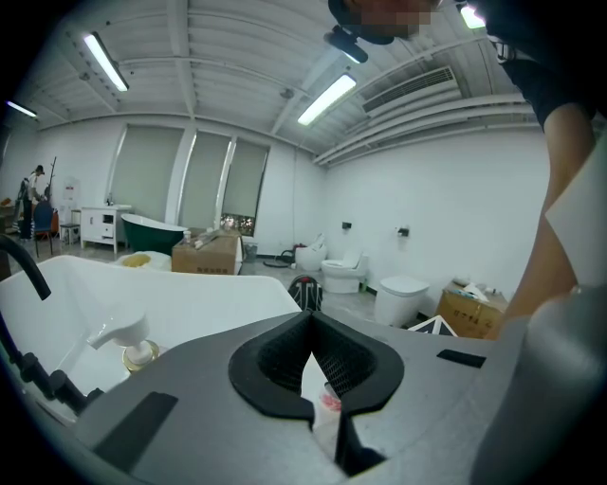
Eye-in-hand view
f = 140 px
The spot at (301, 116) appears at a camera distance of 1.77 m.
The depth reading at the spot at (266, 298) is 0.69 m.
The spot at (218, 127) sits 2.17 m from the camera.
